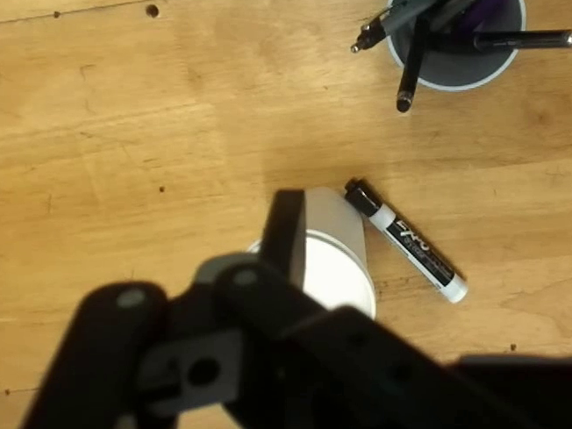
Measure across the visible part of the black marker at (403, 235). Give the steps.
True size ≈ 12.3 cm
Opposite edges: (348, 181), (464, 296)
Size in the image = √((464 - 348)² + (296 - 181)²) = 163 px
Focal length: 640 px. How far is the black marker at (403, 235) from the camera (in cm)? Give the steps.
Depth = focal length × true size / size in the image = 640 × 12.3 / 163 = 48.3 cm
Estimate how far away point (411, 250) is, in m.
0.473
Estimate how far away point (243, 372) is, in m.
0.115
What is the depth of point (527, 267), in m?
0.488
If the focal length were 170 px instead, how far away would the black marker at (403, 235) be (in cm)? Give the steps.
Depth = focal length × true size / size in the image = 170 × 12.3 / 163 = 12.8 cm
